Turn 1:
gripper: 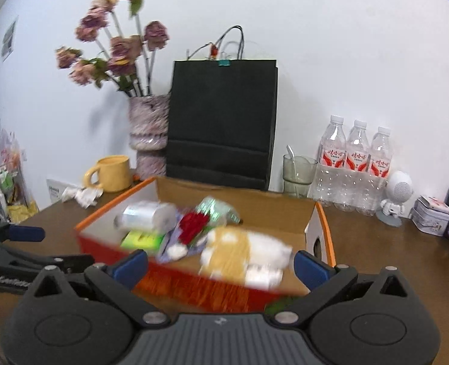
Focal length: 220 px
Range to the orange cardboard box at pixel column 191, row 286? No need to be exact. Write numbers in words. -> Nine inches.
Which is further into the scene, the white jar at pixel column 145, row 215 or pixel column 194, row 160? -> Pixel column 194, row 160.
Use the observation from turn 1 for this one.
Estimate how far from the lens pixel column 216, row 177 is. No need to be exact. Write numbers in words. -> Twenty-one inches.
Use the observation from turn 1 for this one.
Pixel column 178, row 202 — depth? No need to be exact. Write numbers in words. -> Eighteen inches.
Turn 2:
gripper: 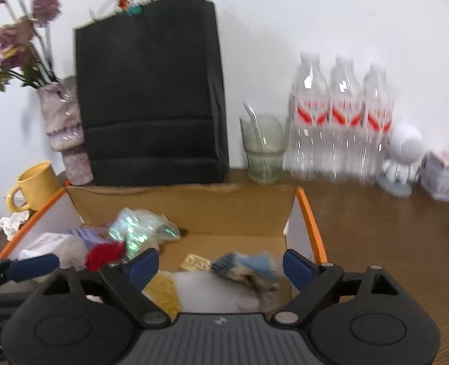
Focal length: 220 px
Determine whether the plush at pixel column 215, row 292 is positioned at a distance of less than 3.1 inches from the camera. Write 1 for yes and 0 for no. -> 0
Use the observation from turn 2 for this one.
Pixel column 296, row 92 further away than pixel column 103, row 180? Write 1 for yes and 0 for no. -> 0
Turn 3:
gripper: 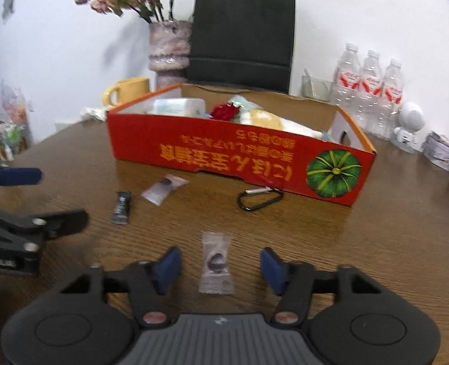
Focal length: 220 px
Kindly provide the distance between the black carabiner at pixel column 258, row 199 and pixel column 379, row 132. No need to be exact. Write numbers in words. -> Twenty inches.
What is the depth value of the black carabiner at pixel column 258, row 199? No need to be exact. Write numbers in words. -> Nine inches.
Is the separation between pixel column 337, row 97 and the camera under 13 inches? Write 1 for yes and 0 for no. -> 0
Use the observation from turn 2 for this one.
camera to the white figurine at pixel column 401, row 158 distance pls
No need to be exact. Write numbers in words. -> Thirteen inches.
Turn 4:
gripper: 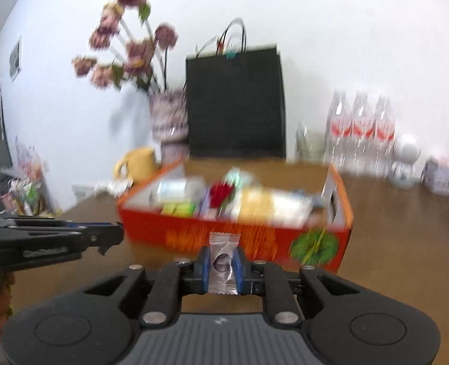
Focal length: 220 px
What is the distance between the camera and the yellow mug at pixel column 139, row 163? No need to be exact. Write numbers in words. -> Twenty-four inches.
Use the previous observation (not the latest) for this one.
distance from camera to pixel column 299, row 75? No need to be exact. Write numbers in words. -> Twenty-two inches.
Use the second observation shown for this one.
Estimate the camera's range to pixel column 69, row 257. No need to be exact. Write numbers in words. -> Seven inches.
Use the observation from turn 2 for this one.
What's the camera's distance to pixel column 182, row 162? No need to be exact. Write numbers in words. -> Fourteen inches.
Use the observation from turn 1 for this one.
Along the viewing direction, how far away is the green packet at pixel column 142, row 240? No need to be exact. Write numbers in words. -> Thirteen inches.
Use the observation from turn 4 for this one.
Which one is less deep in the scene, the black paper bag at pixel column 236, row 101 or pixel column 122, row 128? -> The black paper bag at pixel column 236, row 101.
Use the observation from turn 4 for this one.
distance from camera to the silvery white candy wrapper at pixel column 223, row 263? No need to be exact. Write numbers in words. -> Five inches.
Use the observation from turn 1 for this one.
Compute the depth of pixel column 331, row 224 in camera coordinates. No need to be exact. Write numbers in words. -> Eighteen inches.
